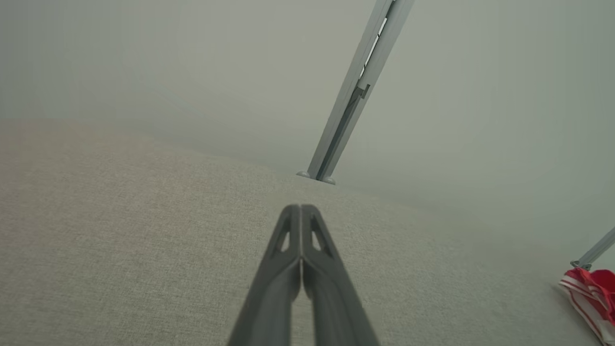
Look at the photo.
* **point (263, 200) vs point (438, 177) closest:** Point (263, 200).
* **point (602, 307) depth from viewpoint:** 36 centimetres.
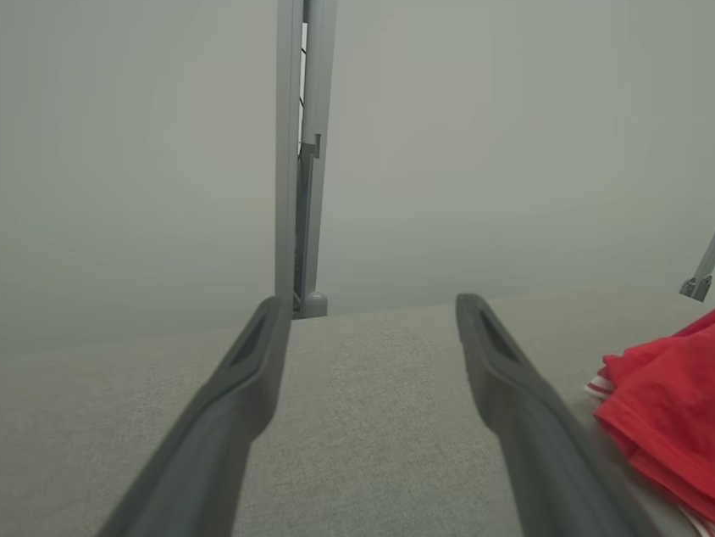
* **point (601, 151) vs point (484, 359) closest:** Point (484, 359).
* **point (548, 234) depth from viewpoint:** 82 centimetres.
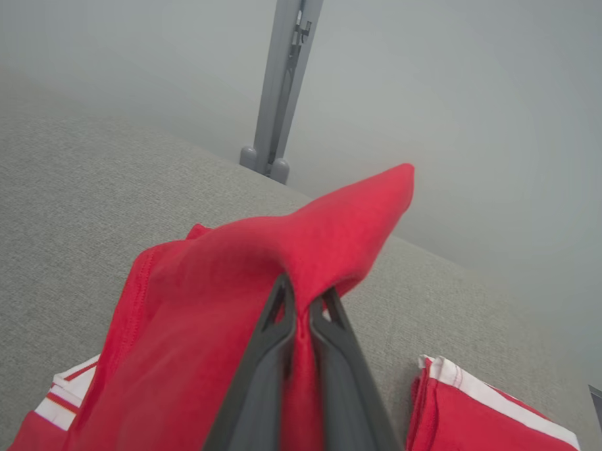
* **point (109, 231) vs point (491, 48) closest:** Point (109, 231).
* **point (53, 295) depth from viewpoint:** 24 centimetres.
